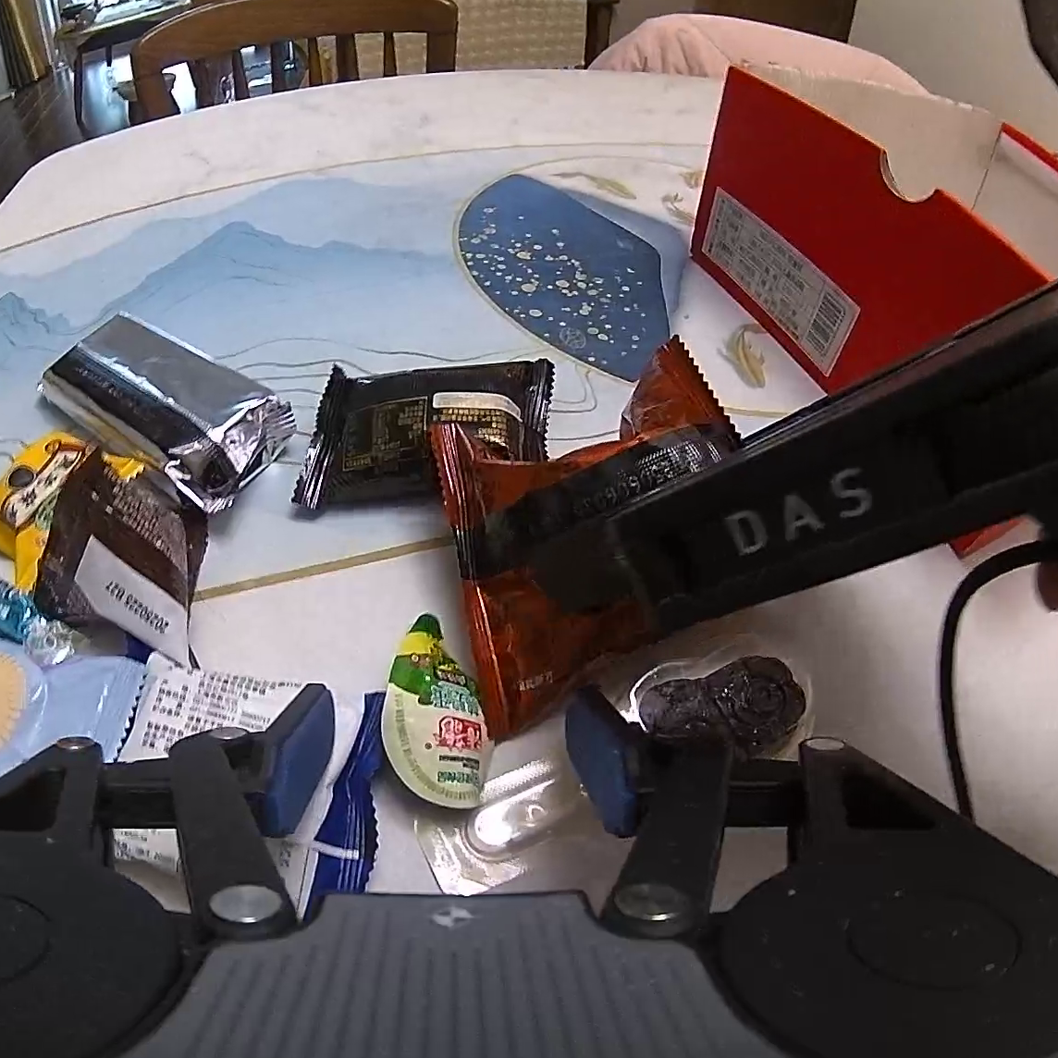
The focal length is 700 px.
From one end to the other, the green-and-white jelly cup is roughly 2 inches.
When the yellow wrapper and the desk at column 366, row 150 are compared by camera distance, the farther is the desk.
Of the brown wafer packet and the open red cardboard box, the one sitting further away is the open red cardboard box.
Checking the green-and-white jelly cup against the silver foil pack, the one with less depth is the green-and-white jelly cup.
